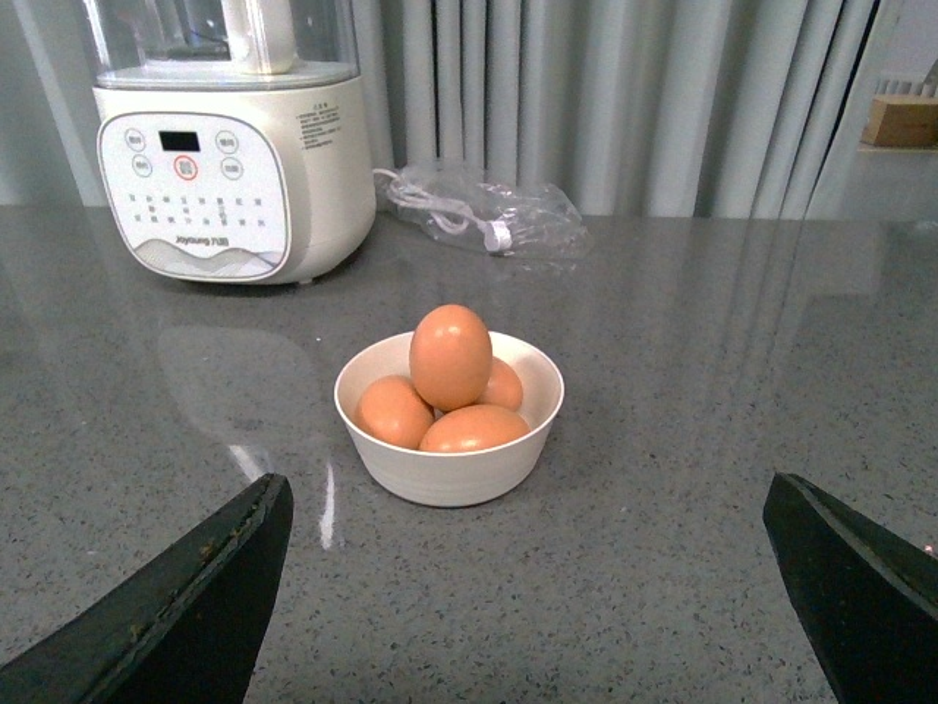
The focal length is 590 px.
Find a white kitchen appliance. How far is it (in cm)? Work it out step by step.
Location: (236, 157)
Edges: (99, 149), (363, 124)
Size in the image = sqrt((363 - 99)^2 + (149 - 124)^2) = 265 px
Real size: about 20.8 cm
Distance = focal length * real size / size in the image = 590 * 20.8 / 265 = 46.3 cm
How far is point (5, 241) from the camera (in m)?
0.62
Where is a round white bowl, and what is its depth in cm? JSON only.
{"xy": [421, 477], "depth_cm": 27.3}
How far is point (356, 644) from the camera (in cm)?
23.0
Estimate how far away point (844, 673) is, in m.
0.08
